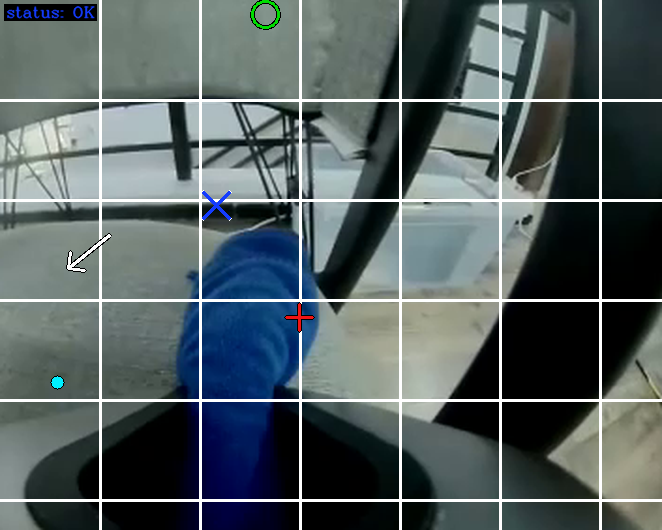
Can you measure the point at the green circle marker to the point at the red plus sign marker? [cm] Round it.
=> Somewhere around 22 centimeters.
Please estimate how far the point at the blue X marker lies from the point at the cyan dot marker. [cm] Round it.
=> Looks like 94 centimeters.
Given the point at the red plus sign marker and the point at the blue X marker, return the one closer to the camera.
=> The point at the red plus sign marker is closer to the camera.
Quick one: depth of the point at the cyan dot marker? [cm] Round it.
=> 8 centimeters or so.
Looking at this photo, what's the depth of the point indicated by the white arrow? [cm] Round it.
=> Around 14 centimeters.
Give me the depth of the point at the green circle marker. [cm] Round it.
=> Maybe 17 centimeters.
